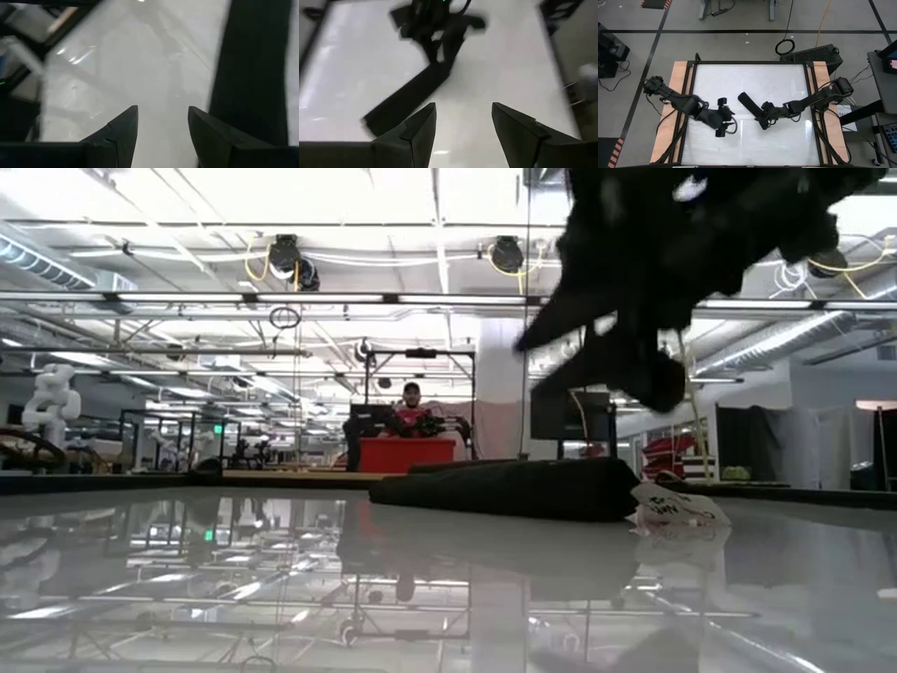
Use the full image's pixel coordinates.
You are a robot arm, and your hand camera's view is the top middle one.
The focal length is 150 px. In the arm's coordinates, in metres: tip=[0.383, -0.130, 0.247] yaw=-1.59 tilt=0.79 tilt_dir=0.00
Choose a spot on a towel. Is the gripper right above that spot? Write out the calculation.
Towel: pixel (416, 97)
Where the gripper would land: (457, 142)
Error right in the image ≈ -0.098 m
Error up in the image ≈ 0.099 m
Image right, in the arm's axes = (cos(yaw), sin(yaw)) = (cos(-1.59), sin(-1.59)) = (-0.019, -1.000)
Image up, in the arm's axes = (-sin(yaw), cos(yaw)) = (1.000, -0.019)
Move = error right * image right + error up * image up = -0.098 * (-0.019, -1.000) + 0.099 * (1.000, -0.019) = (0.101, 0.096) m
Goal = tip + move = (0.383, -0.130) + (0.101, 0.096) = (0.484, -0.034) m
Distance to move = sqrt(0.101^2 + 0.096^2) = 0.139 m
Lined up (within 0.02 m)? 0.139 >= 0.02, so no
